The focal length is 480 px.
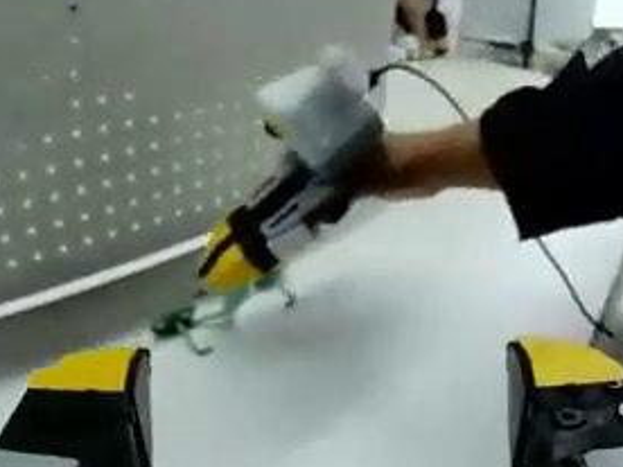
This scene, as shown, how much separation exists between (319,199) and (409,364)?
0.531 ft

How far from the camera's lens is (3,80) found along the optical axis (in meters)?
0.290

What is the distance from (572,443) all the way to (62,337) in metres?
0.390

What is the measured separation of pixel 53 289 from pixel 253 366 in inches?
7.80

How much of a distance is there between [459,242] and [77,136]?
432mm

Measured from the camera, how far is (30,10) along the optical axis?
280 millimetres

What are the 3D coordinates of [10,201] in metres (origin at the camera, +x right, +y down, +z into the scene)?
(-0.243, -0.013, 0.335)

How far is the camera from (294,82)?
0.313 metres

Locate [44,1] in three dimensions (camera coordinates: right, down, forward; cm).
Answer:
(-20.3, -16.0, 28.5)

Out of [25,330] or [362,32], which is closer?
[25,330]

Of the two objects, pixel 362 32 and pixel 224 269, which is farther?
pixel 362 32

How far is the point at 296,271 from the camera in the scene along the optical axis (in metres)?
0.495

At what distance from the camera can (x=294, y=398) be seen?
0.347 metres

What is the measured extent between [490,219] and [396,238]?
152mm

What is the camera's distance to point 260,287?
464 millimetres

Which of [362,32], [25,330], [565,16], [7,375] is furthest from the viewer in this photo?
[565,16]

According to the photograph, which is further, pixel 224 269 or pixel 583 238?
pixel 583 238

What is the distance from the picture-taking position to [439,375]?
14.71 inches

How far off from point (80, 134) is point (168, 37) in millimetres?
115

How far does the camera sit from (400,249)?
0.545 meters

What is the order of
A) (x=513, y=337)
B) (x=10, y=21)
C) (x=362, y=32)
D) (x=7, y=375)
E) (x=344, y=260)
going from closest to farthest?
(x=10, y=21)
(x=7, y=375)
(x=513, y=337)
(x=344, y=260)
(x=362, y=32)

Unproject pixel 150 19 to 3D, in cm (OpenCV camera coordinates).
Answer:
(-13.9, -17.4, 35.8)

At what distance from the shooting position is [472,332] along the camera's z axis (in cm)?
42.1
